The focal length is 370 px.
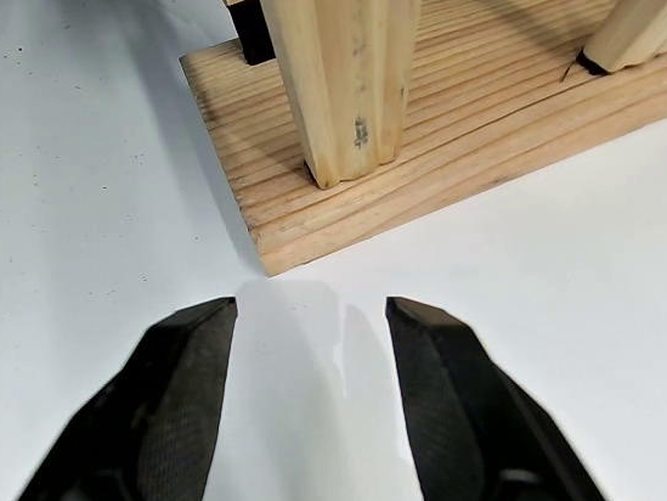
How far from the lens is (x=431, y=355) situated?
70 millimetres

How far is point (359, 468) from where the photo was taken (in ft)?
0.377

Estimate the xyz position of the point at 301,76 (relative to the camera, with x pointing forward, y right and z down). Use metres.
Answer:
(0.108, -0.009, -0.048)

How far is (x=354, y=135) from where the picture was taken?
0.130 meters

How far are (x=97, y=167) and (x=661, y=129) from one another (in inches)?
11.11

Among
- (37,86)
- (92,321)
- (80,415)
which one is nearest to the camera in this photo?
(80,415)

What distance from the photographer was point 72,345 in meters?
0.147

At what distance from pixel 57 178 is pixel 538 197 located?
240 mm

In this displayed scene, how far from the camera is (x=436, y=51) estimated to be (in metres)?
0.188

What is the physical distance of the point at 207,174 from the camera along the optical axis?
0.631ft

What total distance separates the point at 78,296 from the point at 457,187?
171 mm

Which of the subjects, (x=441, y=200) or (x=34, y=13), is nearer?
(x=441, y=200)

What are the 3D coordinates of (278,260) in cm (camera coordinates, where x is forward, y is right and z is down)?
(15.0, -2.2, 0.4)

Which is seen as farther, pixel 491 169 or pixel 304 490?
pixel 491 169

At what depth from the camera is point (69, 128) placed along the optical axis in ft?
0.724

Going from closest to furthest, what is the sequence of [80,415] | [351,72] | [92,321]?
[80,415], [351,72], [92,321]

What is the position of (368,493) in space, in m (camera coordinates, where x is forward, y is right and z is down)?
(0.111, 0.011, 0.077)

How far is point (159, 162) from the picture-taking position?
0.199 m

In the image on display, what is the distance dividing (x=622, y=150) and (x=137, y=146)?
242 mm

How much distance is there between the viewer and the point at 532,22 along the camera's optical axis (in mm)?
193

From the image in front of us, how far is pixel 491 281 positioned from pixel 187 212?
0.460ft

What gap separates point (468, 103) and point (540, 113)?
0.029 metres

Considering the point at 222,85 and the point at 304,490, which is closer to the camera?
the point at 304,490
